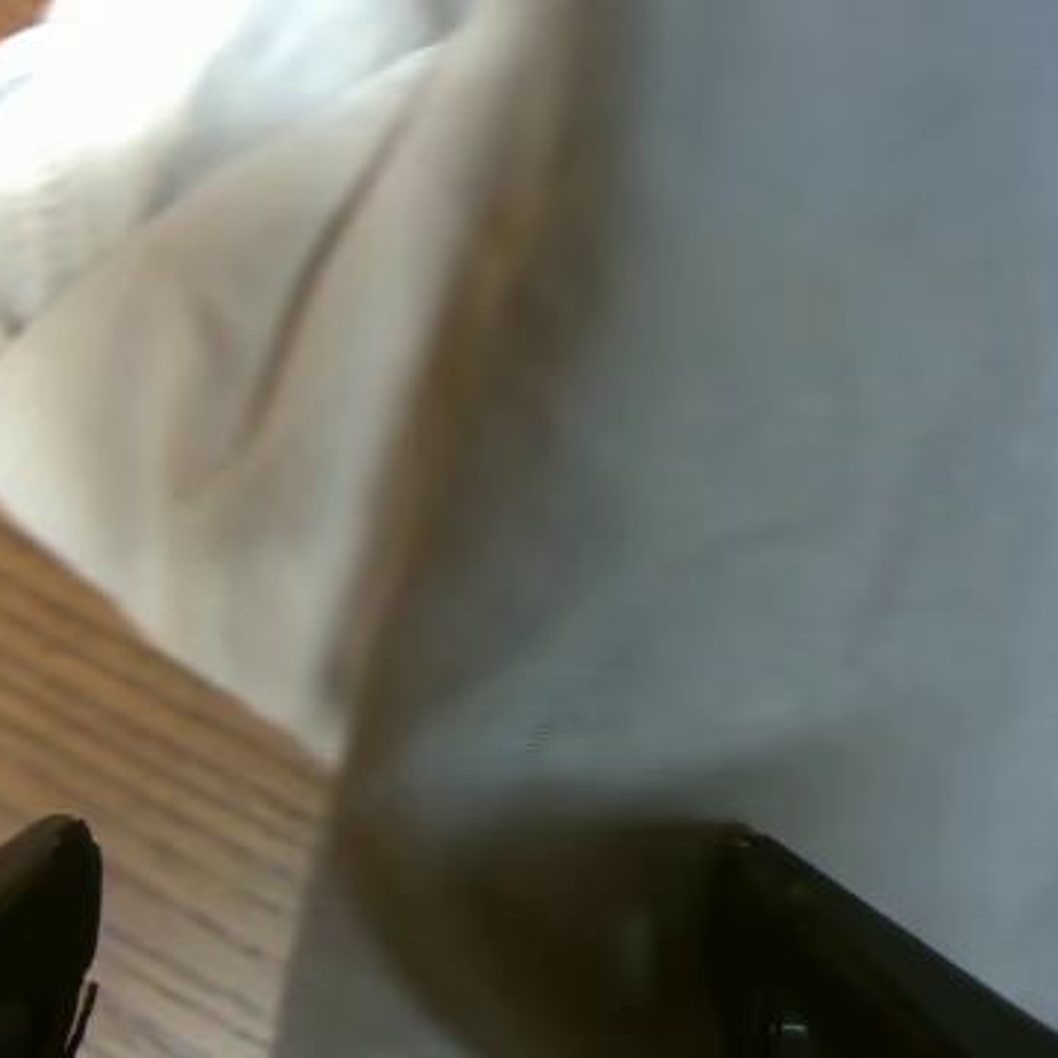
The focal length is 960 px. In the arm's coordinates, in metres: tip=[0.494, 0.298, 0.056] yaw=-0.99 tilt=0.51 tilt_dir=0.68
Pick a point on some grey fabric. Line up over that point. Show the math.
Grey fabric: pixel (883, 568)
Spot straight below the gripper: (425, 755)
Offset right in the image ≈ 0.066 m
Offset up in the image ≈ 0.031 m
Image right, in the arm's axes = (cos(yaw), sin(yaw)) = (cos(-0.99), sin(-0.99)) = (0.549, -0.836)
Image up, in the arm's axes = (-sin(yaw), cos(yaw)) = (0.836, 0.549)
Move = offset right * image right + offset up * image up = 0.066 * (0.549, -0.836) + 0.031 * (0.836, 0.549) = (0.062, -0.038) m
Goal = tip + move = (0.494, 0.298) + (0.062, -0.038) = (0.556, 0.260) m
Distance to move = sqrt(0.062^2 + (-0.038)^2) = 0.073 m
Lined up to begin with (within 0.02 m)? 0.073 >= 0.02, so no
